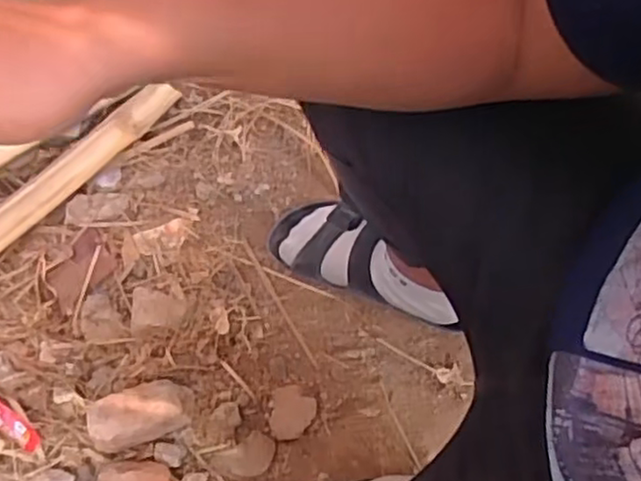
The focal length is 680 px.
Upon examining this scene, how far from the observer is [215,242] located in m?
0.85

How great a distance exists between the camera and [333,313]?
0.85 meters

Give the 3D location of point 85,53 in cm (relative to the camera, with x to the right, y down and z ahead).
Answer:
(-10.7, -8.5, 31.1)

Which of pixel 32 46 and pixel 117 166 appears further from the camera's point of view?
pixel 117 166

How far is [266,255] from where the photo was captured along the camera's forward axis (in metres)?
0.86

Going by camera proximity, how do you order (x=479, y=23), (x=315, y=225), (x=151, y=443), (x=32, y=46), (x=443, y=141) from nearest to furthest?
(x=32, y=46) → (x=479, y=23) → (x=443, y=141) → (x=151, y=443) → (x=315, y=225)

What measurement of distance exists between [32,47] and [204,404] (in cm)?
54.3

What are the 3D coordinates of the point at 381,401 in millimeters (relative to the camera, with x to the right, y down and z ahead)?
(74, 193, 812)

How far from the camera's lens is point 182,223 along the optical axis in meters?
0.85

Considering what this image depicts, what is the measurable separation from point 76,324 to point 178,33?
559 millimetres

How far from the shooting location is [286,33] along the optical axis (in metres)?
0.34

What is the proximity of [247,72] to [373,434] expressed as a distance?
56.2cm

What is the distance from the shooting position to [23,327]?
80.7 cm

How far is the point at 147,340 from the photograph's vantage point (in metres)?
0.78

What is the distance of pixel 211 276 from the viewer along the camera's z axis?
2.734 feet

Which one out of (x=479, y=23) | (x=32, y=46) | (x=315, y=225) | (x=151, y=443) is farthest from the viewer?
(x=315, y=225)

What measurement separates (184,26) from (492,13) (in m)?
0.16

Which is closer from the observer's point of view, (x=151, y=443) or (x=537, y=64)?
(x=537, y=64)

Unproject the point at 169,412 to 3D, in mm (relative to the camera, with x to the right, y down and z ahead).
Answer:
(-162, 185, 734)

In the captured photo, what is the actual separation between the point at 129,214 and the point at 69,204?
7.2 cm

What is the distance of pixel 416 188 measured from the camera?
1.635 feet

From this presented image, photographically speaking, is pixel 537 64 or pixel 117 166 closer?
pixel 537 64

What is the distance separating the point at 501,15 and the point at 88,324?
61.0cm
